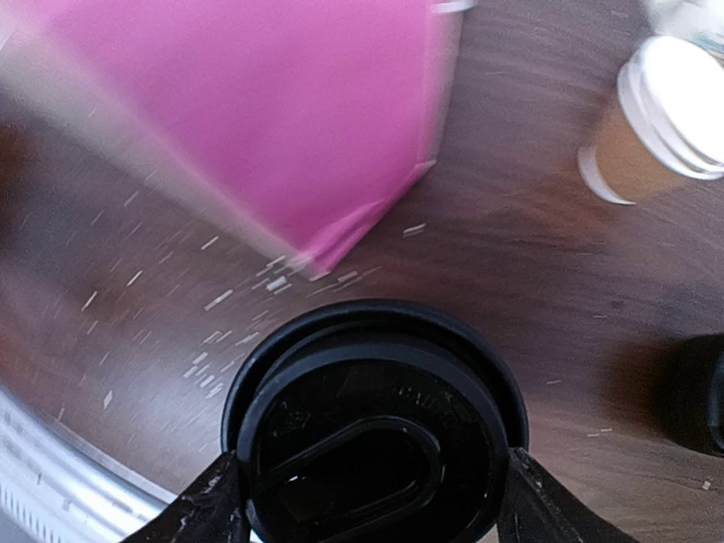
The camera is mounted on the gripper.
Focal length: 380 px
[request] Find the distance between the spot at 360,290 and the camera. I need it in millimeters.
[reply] 255 millimeters
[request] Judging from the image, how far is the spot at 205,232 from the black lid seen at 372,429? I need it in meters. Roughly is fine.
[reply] 0.23 meters
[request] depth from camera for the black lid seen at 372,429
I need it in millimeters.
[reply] 84 millimeters
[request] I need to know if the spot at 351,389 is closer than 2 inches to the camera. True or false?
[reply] false
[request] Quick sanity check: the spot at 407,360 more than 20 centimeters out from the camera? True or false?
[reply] false
